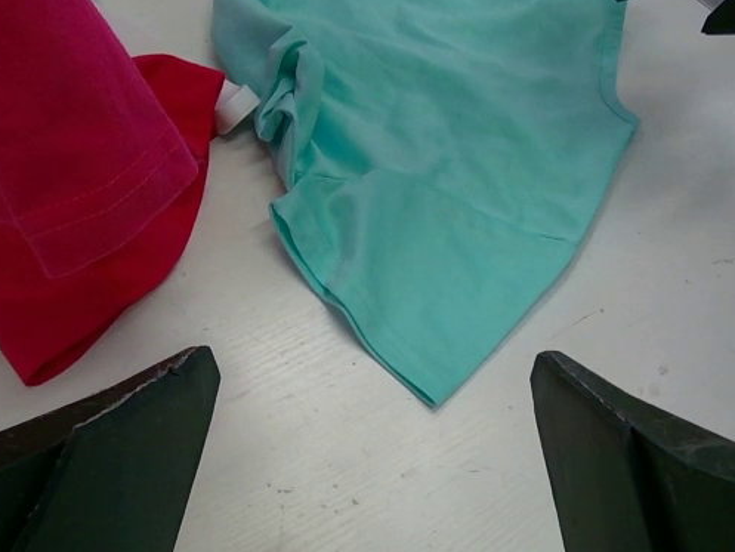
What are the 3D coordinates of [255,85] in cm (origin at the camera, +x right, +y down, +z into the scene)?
(-7.4, -12.7, 39.4)

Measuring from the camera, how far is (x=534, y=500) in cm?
27.7

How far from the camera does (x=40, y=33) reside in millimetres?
149

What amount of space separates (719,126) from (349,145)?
0.977 ft

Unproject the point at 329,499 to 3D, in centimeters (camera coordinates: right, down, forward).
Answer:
(-1.8, 10.6, 27.1)

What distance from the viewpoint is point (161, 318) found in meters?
0.32

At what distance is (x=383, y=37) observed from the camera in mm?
439

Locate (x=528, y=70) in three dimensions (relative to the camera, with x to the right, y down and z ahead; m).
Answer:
(0.122, -0.156, 0.439)

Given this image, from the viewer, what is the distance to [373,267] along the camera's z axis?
13.19 inches

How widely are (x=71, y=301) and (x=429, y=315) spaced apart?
0.19m

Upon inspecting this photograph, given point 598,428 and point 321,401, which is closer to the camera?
point 598,428

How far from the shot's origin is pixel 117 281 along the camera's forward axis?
1.038ft

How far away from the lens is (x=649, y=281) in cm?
35.7

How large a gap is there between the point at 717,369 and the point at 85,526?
1.122 ft

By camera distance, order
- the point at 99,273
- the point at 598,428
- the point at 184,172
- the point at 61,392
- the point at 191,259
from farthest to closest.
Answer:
the point at 191,259 > the point at 99,273 > the point at 61,392 > the point at 184,172 > the point at 598,428

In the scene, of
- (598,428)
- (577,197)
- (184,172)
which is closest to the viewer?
(598,428)

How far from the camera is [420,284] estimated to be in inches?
13.20

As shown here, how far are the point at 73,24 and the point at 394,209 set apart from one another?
0.22m

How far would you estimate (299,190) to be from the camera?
1.138 ft

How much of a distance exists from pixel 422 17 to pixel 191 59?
180 mm

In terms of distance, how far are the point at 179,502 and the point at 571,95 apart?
40.4 centimetres

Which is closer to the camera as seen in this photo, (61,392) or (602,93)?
(61,392)
